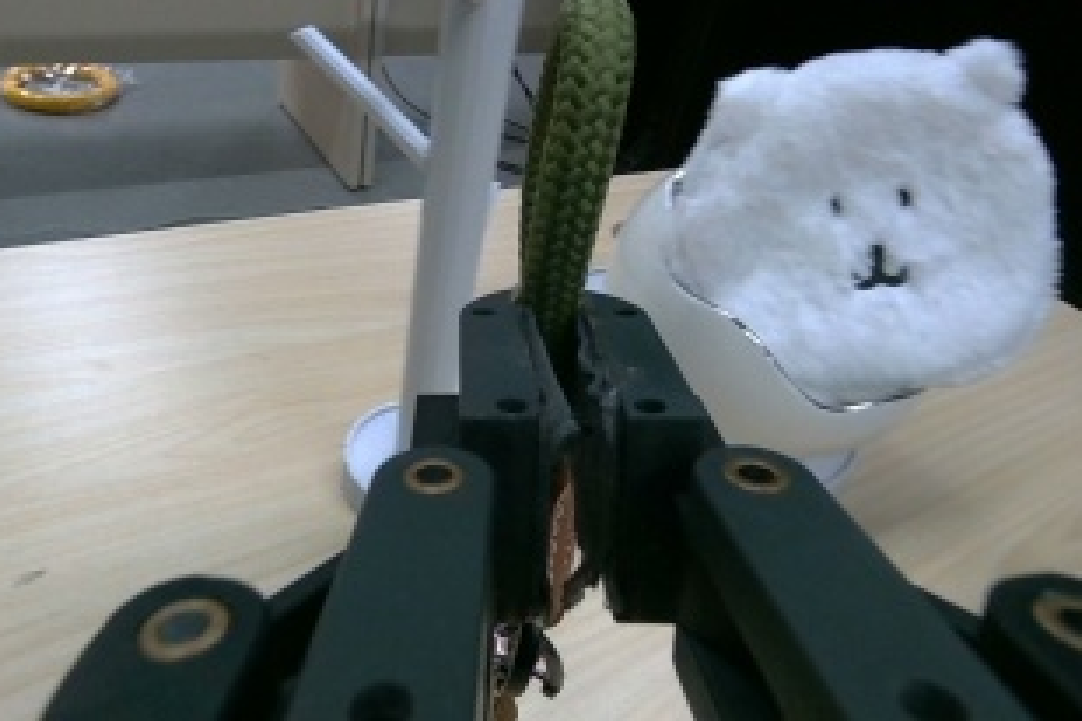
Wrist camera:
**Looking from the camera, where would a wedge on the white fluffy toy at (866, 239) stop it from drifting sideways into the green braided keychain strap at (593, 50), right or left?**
Left.

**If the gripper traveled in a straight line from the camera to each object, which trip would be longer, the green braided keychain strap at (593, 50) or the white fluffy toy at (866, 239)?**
The white fluffy toy.

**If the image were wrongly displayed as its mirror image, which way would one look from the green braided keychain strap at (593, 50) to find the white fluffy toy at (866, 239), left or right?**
Left.

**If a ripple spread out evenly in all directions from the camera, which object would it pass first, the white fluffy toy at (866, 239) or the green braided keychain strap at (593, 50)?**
The green braided keychain strap.

